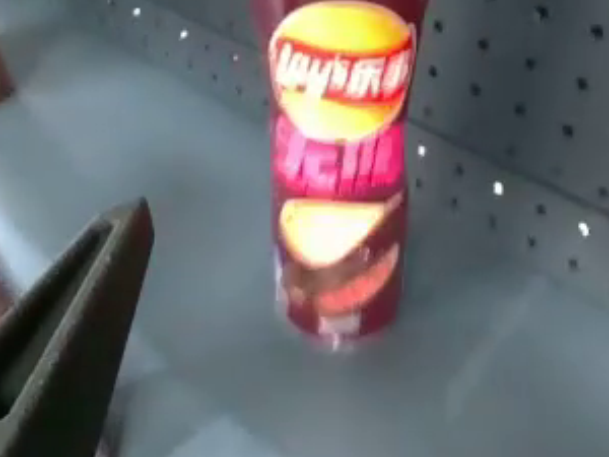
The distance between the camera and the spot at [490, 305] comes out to 364 mm.
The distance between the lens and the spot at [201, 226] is 411 mm.
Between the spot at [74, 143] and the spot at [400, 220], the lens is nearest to the spot at [400, 220].
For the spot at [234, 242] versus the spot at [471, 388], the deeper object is the spot at [234, 242].
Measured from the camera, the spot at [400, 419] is 322 mm away.
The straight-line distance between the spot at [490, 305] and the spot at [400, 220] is 99 mm.
